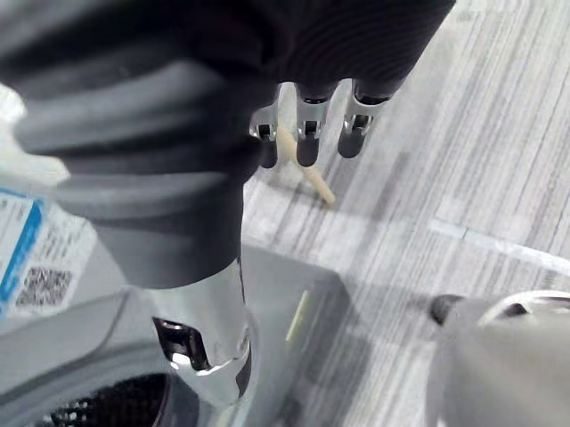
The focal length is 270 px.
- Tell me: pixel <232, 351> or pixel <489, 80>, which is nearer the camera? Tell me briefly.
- I'd say pixel <232, 351>.
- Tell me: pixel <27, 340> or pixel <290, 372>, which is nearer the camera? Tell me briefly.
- I'd say pixel <27, 340>.
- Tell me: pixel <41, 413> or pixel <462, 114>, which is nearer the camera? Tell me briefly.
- I'd say pixel <41, 413>.
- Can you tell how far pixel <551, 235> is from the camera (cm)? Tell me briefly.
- Maybe 45.4 cm.
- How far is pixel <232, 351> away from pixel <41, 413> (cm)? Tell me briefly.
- ~16.5 cm
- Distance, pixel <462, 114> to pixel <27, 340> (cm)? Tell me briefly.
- Around 74.0 cm.
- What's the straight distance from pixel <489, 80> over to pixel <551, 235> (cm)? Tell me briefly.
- Approximately 34.3 cm.
